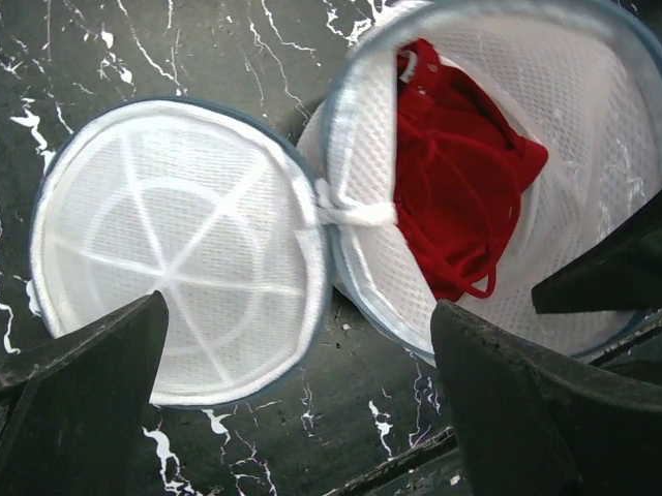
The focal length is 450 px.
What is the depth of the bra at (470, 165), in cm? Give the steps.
Physical size ≈ 11.6 cm
Edges: (469, 294), (472, 80)
Apparent size = √((472 − 469)² + (294 − 80)²) = 214 px
Distance = focal length × physical size / apparent size = 450 × 11.6 / 214 = 24.4 cm
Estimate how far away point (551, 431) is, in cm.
7.6
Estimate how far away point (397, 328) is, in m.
0.20
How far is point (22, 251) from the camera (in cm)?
23.7
